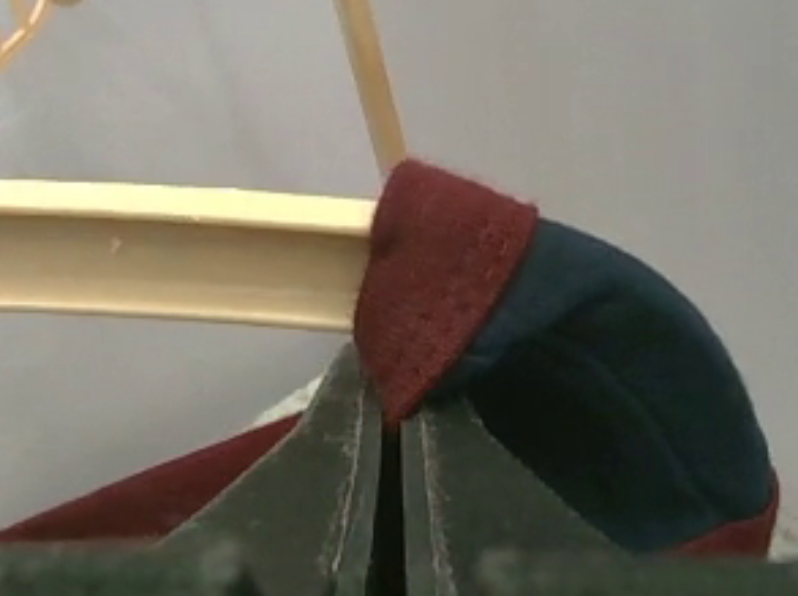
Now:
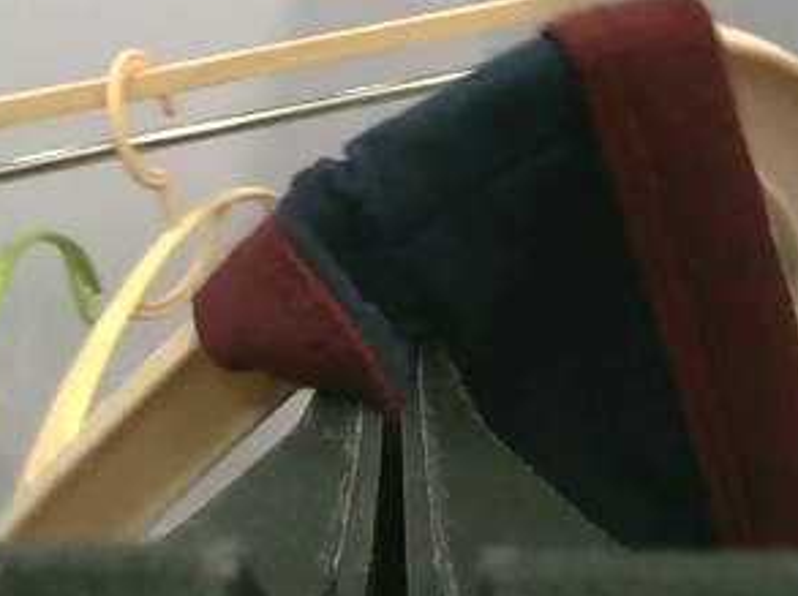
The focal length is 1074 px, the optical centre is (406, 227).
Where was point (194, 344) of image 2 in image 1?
moved
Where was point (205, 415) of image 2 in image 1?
moved
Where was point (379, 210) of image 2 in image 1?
moved
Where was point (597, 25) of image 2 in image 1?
moved
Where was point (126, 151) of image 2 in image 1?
out of view
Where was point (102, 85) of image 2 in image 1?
out of view
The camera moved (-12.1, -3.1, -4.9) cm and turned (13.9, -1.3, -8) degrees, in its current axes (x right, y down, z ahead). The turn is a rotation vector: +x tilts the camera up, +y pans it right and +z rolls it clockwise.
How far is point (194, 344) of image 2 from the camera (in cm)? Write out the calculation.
Match in image 1: it moved, so can't triangulate
Estimated depth: about 12.4 cm
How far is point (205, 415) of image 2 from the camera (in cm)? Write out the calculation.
Match in image 1: it moved, so can't triangulate
Estimated depth: about 12.6 cm
